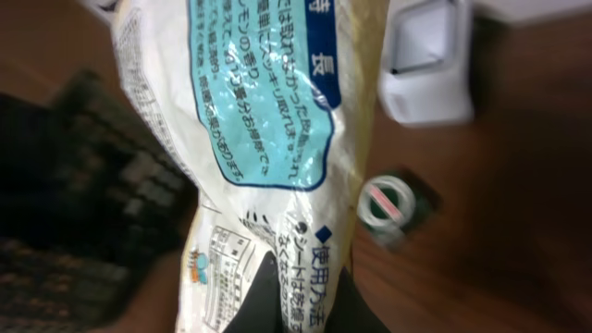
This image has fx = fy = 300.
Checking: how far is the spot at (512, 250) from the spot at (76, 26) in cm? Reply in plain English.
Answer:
Going straight from the spot at (512, 250) to the spot at (76, 26) covers 99.8cm.
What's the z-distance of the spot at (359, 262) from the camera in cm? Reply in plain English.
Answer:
The spot at (359, 262) lies at roughly 31.4cm from the camera.
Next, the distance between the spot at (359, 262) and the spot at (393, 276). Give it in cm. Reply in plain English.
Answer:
In the real scene, the spot at (359, 262) and the spot at (393, 276) are separated by 3.9cm, point to point.
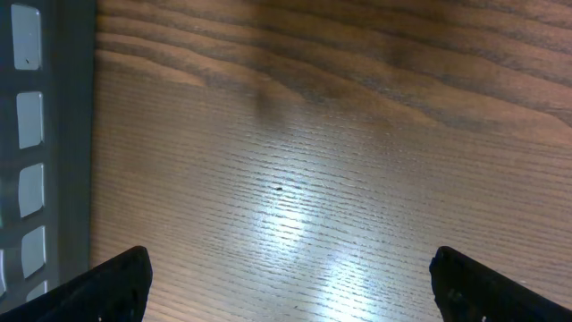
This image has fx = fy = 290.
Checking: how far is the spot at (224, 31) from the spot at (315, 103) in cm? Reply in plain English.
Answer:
Going straight from the spot at (224, 31) to the spot at (315, 103) covers 6.6cm.
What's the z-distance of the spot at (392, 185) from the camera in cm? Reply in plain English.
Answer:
The spot at (392, 185) lies at roughly 17.2cm from the camera.
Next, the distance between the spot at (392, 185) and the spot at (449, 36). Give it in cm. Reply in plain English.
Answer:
In the real scene, the spot at (392, 185) and the spot at (449, 36) are separated by 8.5cm, point to point.
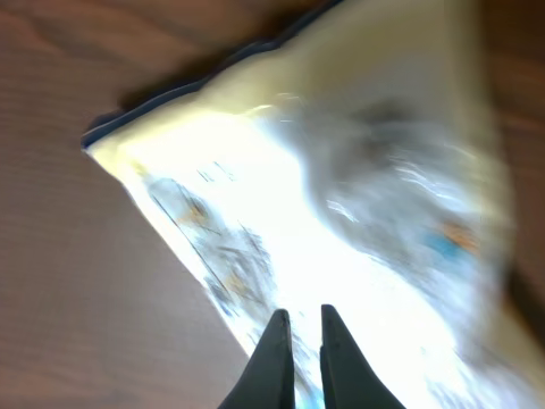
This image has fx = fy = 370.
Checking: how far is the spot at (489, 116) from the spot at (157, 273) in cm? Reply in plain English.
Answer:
Going straight from the spot at (489, 116) to the spot at (157, 273) covers 17.0cm.
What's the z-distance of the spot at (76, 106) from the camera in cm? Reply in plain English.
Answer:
The spot at (76, 106) lies at roughly 16.5cm from the camera.
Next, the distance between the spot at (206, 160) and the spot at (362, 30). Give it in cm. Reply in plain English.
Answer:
In the real scene, the spot at (206, 160) and the spot at (362, 30) are separated by 8.4cm, point to point.
